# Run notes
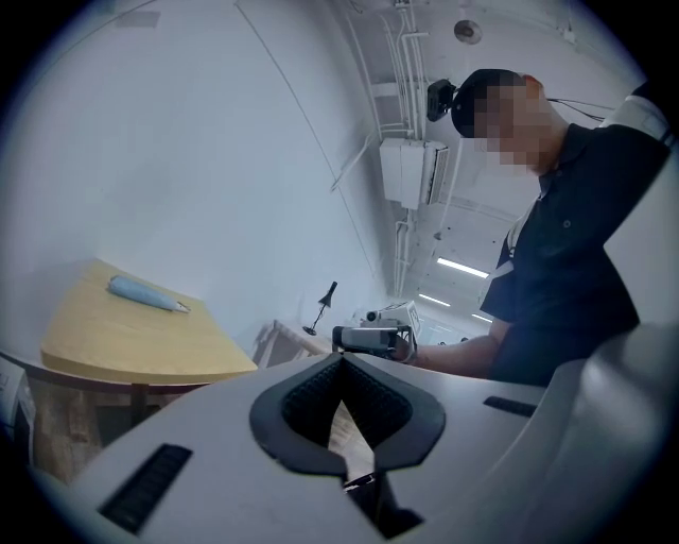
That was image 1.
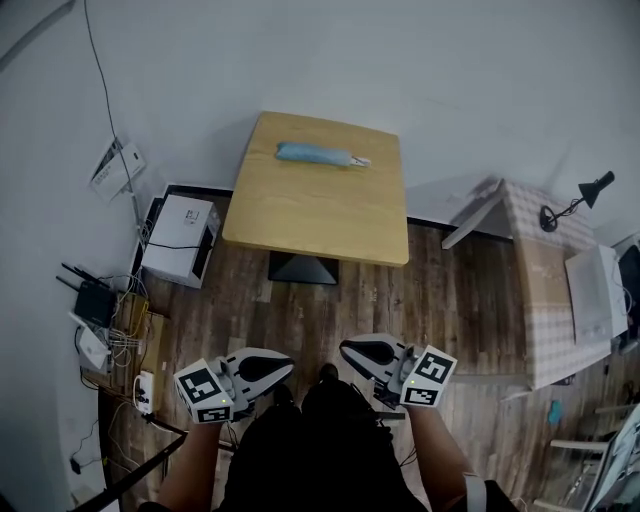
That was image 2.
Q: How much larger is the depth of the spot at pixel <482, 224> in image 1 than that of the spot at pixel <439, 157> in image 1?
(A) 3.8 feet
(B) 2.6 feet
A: (A) 3.8 feet
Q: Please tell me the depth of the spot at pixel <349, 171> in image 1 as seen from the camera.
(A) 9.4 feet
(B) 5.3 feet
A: (B) 5.3 feet
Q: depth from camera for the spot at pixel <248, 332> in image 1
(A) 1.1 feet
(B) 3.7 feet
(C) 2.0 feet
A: (B) 3.7 feet
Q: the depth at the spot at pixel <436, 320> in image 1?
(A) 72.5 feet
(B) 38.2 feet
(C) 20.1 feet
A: (C) 20.1 feet
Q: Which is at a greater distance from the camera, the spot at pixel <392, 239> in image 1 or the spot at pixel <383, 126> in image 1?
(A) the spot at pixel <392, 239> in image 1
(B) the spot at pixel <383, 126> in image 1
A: (A) the spot at pixel <392, 239> in image 1
